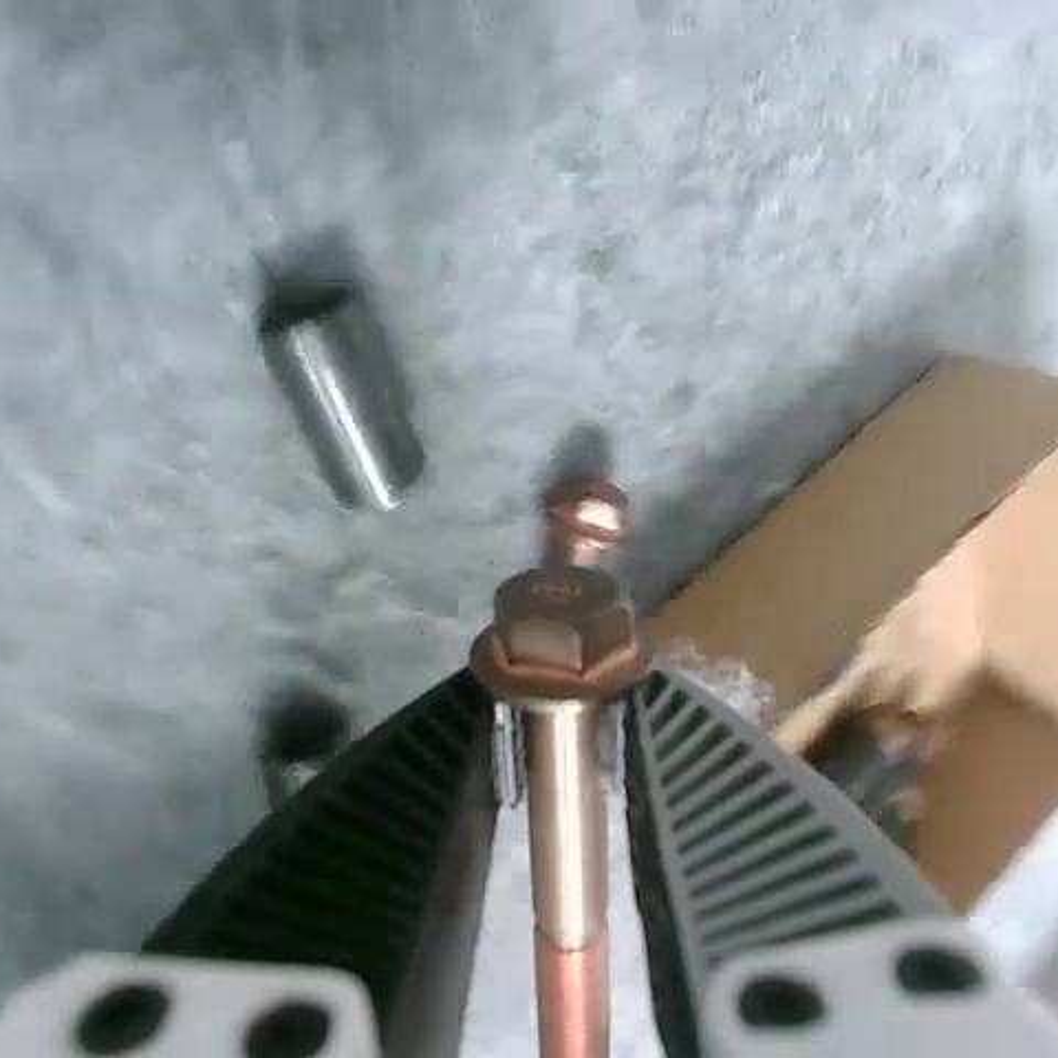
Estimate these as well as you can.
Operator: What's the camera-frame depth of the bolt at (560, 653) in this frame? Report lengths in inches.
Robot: 4.2
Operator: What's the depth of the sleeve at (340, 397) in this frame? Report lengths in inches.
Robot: 6.4
